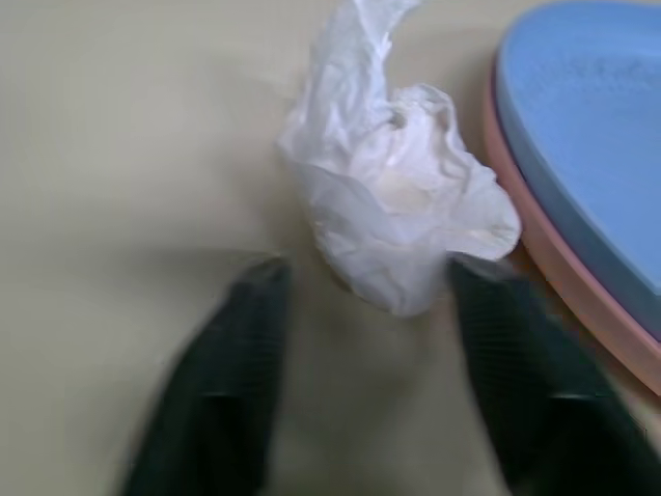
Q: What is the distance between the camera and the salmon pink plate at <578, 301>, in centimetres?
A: 10.1 cm.
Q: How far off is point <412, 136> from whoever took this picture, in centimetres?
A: 11.3 cm.
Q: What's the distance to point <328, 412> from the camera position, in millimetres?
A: 85 mm.
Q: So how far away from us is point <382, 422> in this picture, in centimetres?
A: 8.5 cm.
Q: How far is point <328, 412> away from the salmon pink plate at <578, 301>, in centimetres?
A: 6.7 cm.
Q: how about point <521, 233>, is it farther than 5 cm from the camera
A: Yes.
